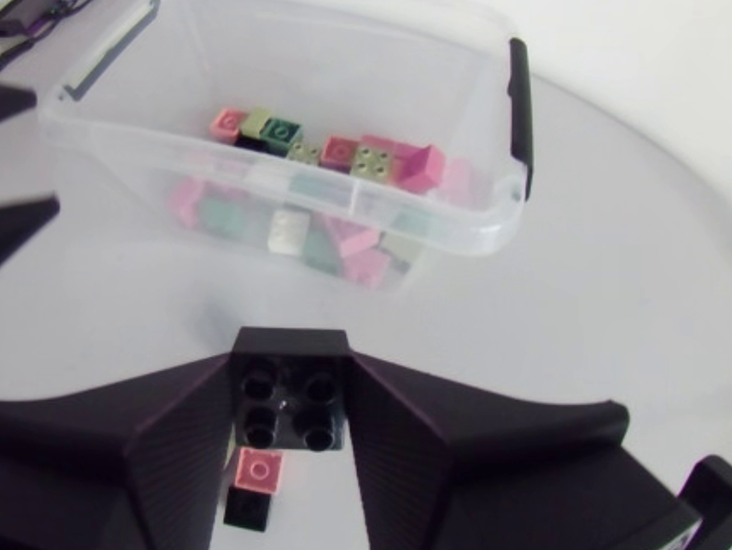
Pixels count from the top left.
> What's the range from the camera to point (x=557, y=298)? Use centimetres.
33.4 cm
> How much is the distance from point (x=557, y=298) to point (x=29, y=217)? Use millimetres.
385 mm
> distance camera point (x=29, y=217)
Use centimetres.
10.4 cm
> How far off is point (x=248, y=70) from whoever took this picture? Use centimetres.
30.6 cm
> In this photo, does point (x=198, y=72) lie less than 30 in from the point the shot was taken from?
yep
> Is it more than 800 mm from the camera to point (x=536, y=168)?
nope
